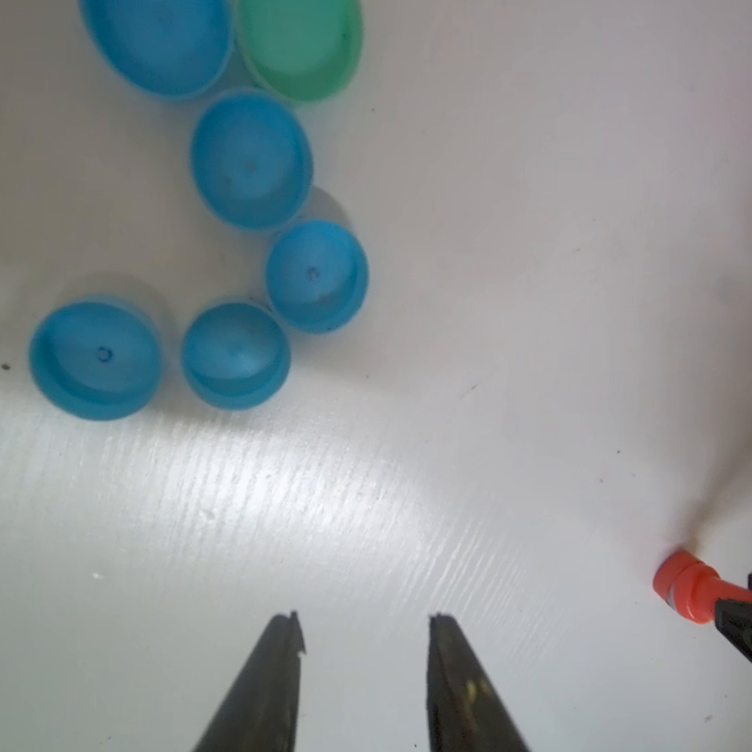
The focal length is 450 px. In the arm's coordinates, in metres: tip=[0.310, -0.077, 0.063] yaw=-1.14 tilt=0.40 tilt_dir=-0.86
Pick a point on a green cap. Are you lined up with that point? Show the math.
Green cap: pixel (296, 23)
Going straight down, the gripper lands at: (303, 500)
Error right in the picture ≈ 0.004 m
Error up in the picture ≈ 0.114 m
Picture right, in the arm's axes = (cos(yaw), sin(yaw)) = (cos(-1.14), sin(-1.14)) = (0.418, -0.909)
Picture up, in the arm's axes = (-sin(yaw), cos(yaw)) = (0.909, 0.418)
Move = error right × picture right + error up × picture up = 0.004 × (0.418, -0.909) + 0.114 × (0.909, 0.418) = (0.105, 0.044) m
Target = tip + move = (0.310, -0.077) + (0.105, 0.044) = (0.415, -0.033) m
Length of the move = √(0.105² + 0.044²) = 0.114 m
Lined up (within 0.02 m)? 0.114 ≥ 0.02, so no
